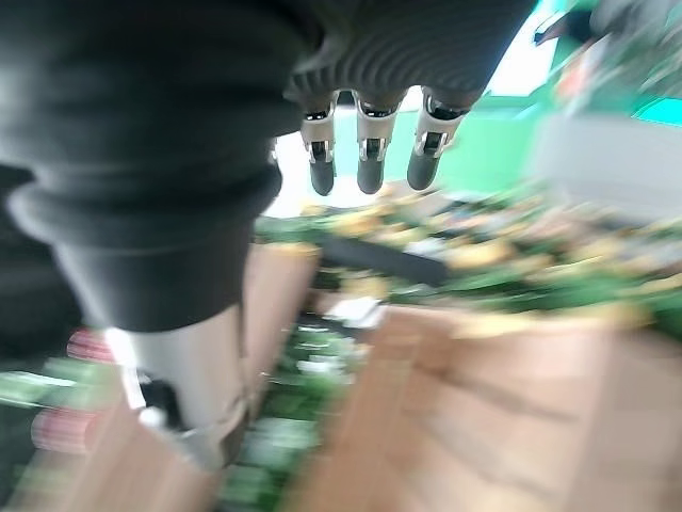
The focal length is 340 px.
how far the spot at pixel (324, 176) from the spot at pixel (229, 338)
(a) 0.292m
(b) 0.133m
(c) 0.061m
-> (b) 0.133m
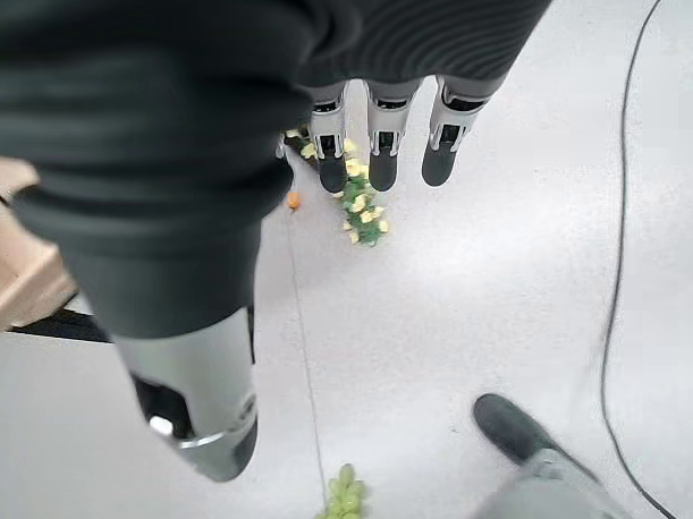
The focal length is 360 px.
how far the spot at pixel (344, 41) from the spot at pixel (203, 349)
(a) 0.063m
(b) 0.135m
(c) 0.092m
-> (a) 0.063m
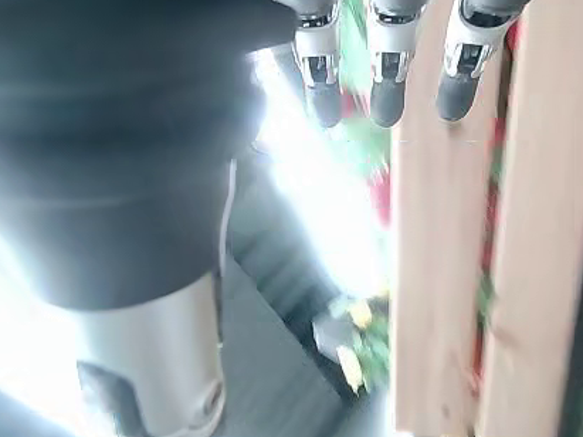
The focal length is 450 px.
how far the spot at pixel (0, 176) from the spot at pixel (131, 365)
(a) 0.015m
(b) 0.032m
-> (b) 0.032m
